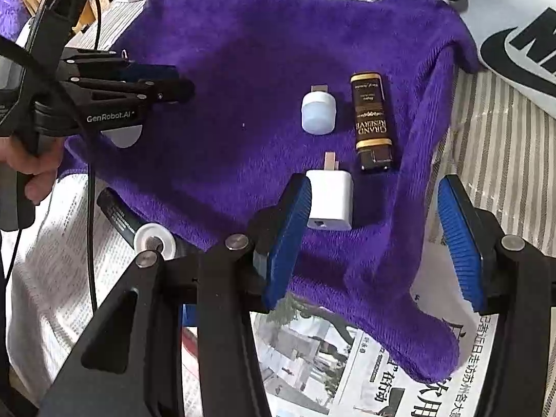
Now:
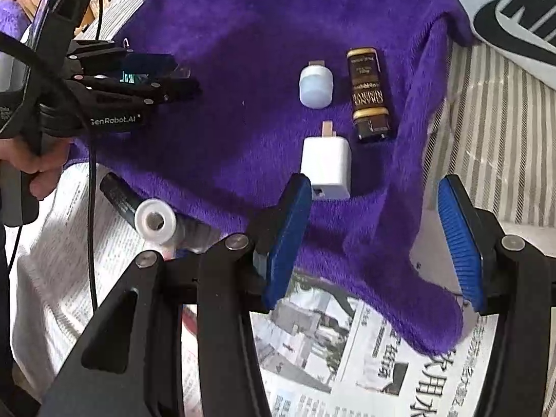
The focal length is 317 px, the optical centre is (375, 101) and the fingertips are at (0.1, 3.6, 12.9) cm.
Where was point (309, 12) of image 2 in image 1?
[313, 28]
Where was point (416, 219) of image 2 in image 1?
[417, 254]
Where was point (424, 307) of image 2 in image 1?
[421, 336]
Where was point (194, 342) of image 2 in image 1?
[194, 362]
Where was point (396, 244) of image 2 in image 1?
[396, 276]
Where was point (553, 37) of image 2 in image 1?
out of view
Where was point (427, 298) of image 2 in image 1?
[425, 327]
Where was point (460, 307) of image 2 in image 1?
[456, 338]
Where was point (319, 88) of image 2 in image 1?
[322, 116]
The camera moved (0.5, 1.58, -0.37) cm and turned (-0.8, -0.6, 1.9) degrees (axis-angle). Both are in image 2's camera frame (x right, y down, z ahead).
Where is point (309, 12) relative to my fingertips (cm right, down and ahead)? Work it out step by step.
Match in image 1: (313, 28)
Lens distortion: too large to triangulate
Estimated depth ≈ 26.9 cm
Right of the camera ≈ -5.8 cm
Down from the camera ≈ -7.9 cm
Offset = (right, down, depth) - fingertips = (-5.8, -7.9, 26.9) - (0.1, 3.6, 12.9) = (-5.9, -11.5, 14.0) cm
Is that point where the fingertips would close? no
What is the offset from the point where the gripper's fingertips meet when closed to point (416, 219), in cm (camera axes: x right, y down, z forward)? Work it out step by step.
Match in image 1: (417, 254)
Lens distortion: too large to triangulate
Estimated depth ≈ 14.8 cm
Right of the camera ≈ 2.1 cm
Down from the camera ≈ 5.8 cm
Offset = (right, down, depth) - fingertips = (2.1, 5.8, 14.8) - (0.1, 3.6, 12.9) = (2.0, 2.2, 1.9) cm
Is that point where the fingertips would close? no
